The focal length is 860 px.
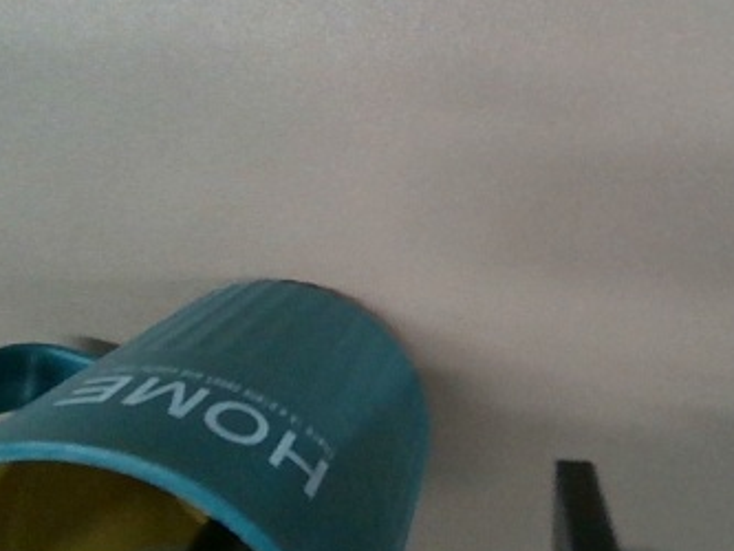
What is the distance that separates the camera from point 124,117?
0.675 ft

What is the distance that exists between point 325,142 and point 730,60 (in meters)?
0.092

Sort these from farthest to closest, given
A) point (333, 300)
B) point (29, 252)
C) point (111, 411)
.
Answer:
point (29, 252)
point (333, 300)
point (111, 411)

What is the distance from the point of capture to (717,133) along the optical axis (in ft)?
0.581

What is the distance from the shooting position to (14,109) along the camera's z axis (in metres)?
0.211

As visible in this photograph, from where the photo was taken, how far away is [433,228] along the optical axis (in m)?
0.196

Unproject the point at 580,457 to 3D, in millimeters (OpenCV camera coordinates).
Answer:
(51, 43, 204)

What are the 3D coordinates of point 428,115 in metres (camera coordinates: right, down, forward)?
(0.014, -0.036, 0.190)

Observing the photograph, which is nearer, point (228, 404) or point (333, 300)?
point (228, 404)

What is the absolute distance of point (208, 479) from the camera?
123 millimetres

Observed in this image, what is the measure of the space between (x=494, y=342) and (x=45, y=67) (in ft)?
0.405

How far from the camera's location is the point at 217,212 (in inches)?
8.15

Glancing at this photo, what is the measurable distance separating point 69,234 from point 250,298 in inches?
2.17

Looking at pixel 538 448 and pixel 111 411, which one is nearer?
pixel 111 411

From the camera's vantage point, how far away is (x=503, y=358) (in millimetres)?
201

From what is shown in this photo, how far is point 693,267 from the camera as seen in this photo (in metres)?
0.186

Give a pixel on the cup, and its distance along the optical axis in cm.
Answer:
(245, 424), 13.8 cm

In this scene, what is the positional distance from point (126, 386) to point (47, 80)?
0.328 ft
